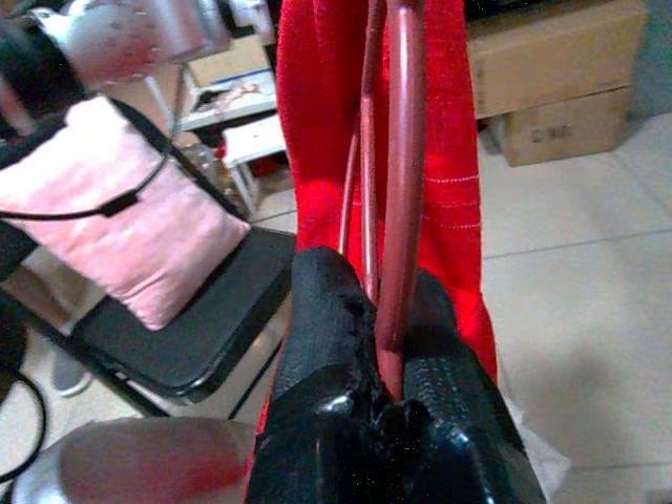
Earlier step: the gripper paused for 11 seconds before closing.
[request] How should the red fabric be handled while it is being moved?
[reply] Move it slowly and keep it clear of the chair and cables so it doesn't snag.
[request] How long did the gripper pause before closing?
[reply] 11 seconds
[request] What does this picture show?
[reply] It shows a black gripper holding a dark red, rod-like item with red fabric hanging around it, in a room with a chair and cardboard boxes.
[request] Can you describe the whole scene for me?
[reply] A black gripper is holding a dark red, rod-like item, with bright red fabric hanging behind it. To the left there is a black chair with a pink cushion on it, and part of another robot arm shows at the upper left. Cardboard boxes sit on a pale tiled floor in the background.
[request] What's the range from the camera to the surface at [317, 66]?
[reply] 5.5 in
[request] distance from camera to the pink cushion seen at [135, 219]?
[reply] 30.0 in
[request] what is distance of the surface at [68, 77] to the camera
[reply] 10.2 in
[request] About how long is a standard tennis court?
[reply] A standard tennis court is about 23.8 metres (78 feet) long.
